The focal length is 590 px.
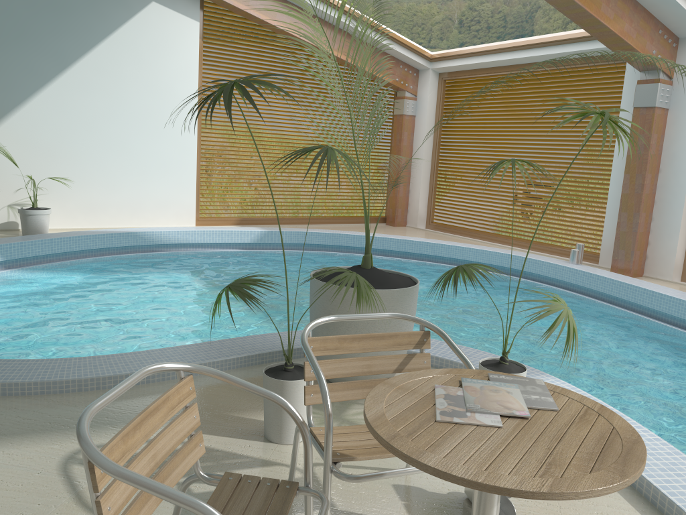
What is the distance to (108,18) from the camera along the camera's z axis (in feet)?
28.4

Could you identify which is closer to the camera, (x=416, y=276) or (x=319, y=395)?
(x=319, y=395)

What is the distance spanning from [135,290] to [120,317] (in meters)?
1.10

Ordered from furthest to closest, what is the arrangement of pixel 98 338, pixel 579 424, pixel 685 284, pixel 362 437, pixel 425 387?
pixel 685 284 → pixel 98 338 → pixel 362 437 → pixel 425 387 → pixel 579 424

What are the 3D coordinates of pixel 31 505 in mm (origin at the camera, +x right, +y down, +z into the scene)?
(-1167, 929, 2229)

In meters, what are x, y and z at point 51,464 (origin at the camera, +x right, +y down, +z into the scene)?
(-1.23, 0.87, 2.51)

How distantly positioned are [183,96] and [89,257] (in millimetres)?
2982

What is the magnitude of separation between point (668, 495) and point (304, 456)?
5.28 ft

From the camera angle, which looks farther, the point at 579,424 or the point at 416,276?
the point at 416,276

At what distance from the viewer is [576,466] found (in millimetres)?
1320

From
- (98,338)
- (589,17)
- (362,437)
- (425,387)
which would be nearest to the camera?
(425,387)

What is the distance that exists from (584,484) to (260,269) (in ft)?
23.2

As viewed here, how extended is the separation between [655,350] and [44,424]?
5.14m

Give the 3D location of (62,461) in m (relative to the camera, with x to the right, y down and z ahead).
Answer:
(-1.20, 0.87, 2.55)

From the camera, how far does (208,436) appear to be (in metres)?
2.84

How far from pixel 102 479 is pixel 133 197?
8.55 metres

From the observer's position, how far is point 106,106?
884 centimetres

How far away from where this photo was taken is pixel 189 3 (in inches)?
364

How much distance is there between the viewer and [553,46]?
354 inches

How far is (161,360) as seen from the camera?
357cm

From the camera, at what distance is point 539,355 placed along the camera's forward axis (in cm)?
521

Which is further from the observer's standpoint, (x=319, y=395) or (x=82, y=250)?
(x=82, y=250)

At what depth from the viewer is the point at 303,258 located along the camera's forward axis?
30.1 ft
